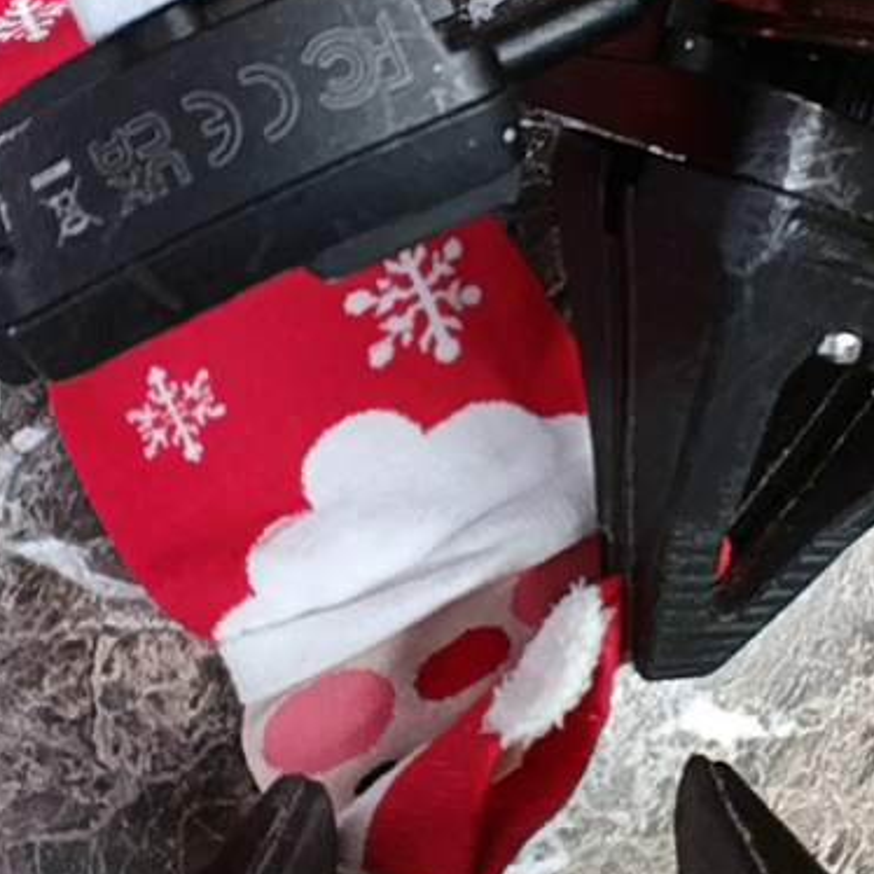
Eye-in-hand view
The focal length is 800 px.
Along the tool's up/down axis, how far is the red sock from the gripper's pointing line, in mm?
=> 21 mm up.
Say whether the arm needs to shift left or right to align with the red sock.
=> Left.
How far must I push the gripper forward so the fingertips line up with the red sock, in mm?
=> 45 mm.
